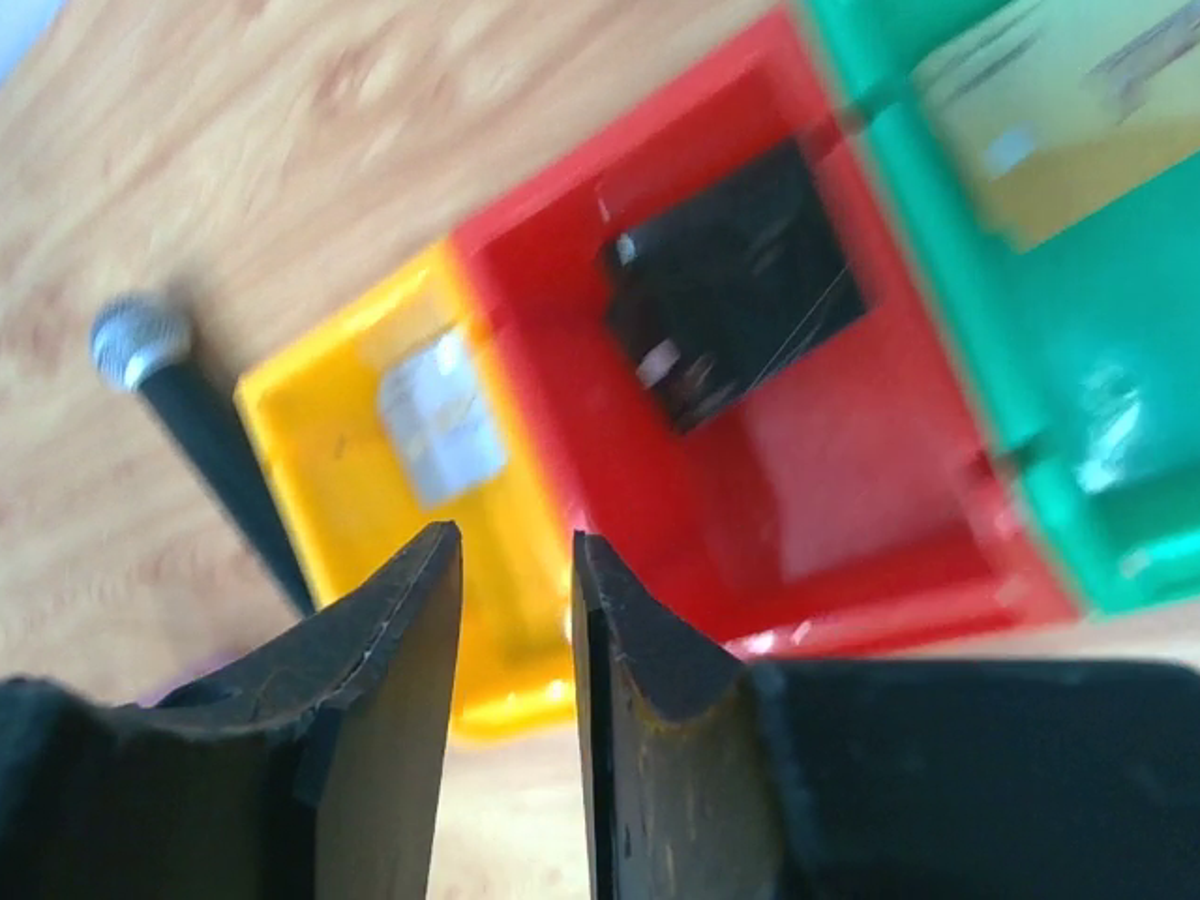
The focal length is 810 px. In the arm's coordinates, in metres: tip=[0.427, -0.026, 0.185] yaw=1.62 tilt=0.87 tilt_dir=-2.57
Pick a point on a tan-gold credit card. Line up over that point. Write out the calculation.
Tan-gold credit card: at (1080, 92)
Spot straight below the gripper: (767, 433)
Gap right in the image ≈ 0.086 m
Gap up in the image ≈ 0.099 m
Image right, in the arm's axes = (cos(yaw), sin(yaw)) = (cos(1.62), sin(1.62)) = (-0.049, 0.999)
Image up, in the arm's axes = (-sin(yaw), cos(yaw)) = (-0.999, -0.049)
Move = gap right × image right + gap up × image up = 0.086 × (-0.049, 0.999) + 0.099 × (-0.999, -0.049) = (-0.103, 0.081) m
Target = tip + move = (0.427, -0.026) + (-0.103, 0.081) = (0.324, 0.055) m
Length of the move = √((-0.103)² + 0.081²) = 0.131 m
Already lined up (within 0.02 m)? 0.131 ≥ 0.02, so no
